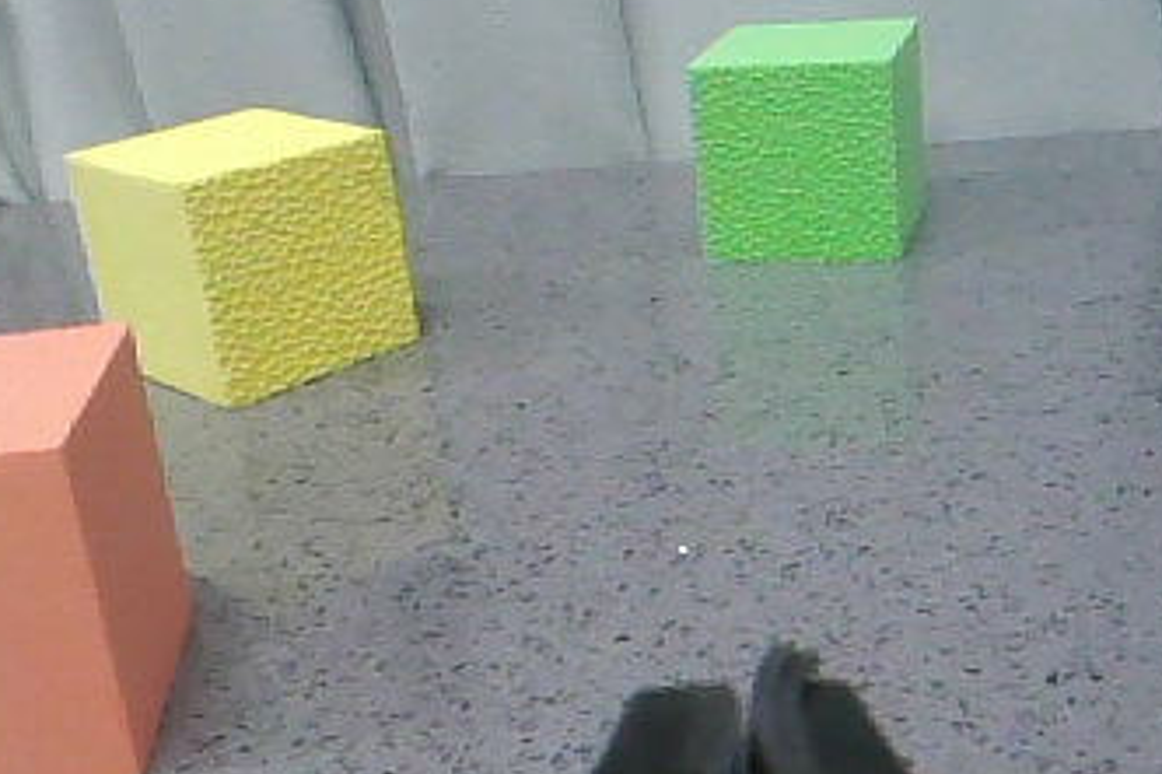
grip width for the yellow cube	83 mm
